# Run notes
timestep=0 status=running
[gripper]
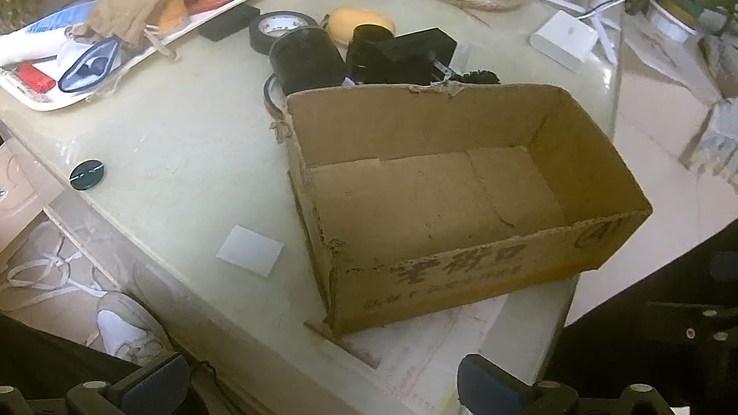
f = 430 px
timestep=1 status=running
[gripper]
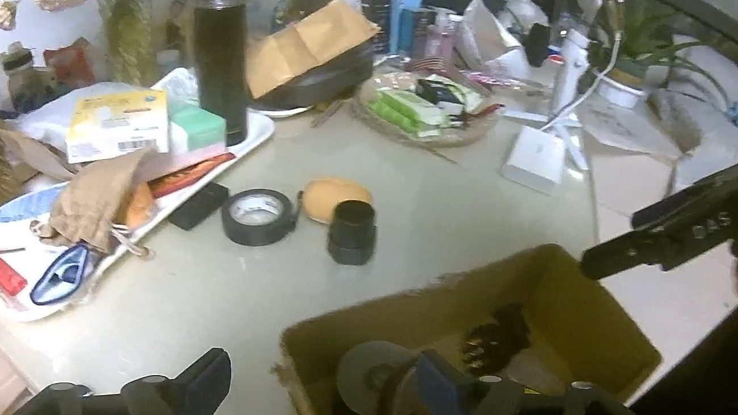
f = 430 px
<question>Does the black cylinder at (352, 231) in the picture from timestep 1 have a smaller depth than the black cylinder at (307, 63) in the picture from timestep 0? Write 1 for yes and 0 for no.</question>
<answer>0</answer>
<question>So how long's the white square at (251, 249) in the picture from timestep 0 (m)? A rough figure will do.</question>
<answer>about 0.04 meters</answer>
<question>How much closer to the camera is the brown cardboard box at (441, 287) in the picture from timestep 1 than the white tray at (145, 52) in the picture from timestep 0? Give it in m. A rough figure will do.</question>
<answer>0.08 meters</answer>
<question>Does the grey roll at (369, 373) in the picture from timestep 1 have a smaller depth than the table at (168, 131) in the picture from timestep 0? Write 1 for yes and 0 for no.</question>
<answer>1</answer>
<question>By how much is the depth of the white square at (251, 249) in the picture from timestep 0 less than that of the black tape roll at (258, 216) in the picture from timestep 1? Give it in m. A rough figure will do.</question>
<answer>0.16 meters</answer>
